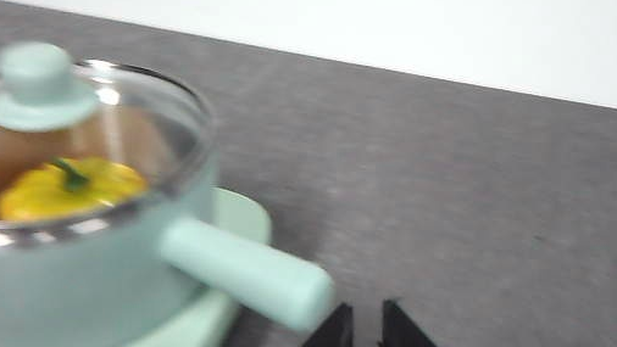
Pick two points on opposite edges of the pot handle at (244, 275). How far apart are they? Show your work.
True size ≈ 2.8 cm
Endpoints: (234, 299), (260, 244)
Size in pixels = √((260 - 234)² + (299 - 244)²) = 61 px
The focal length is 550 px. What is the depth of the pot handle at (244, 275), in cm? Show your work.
Depth = focal length × true size / size in pixels = 550 × 2.8 / 61 = 25.2 cm
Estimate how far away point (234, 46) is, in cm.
74.8
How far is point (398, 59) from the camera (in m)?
0.732
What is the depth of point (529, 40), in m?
0.682
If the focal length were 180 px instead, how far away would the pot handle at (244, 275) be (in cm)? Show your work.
Depth = focal length × true size / size in pixels = 180 × 2.8 / 61 = 8.3 cm
